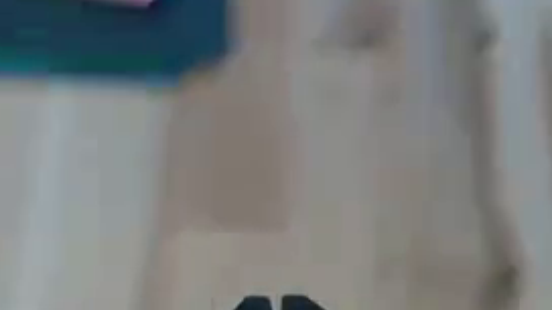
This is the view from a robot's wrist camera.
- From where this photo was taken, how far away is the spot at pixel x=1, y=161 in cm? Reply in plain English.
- Around 24.0 centimeters.
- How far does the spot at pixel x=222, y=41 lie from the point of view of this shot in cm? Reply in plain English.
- About 27.4 centimeters.
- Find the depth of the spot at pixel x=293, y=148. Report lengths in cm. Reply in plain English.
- Its depth is about 25.7 centimeters.
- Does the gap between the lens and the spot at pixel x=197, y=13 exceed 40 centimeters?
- Nope.
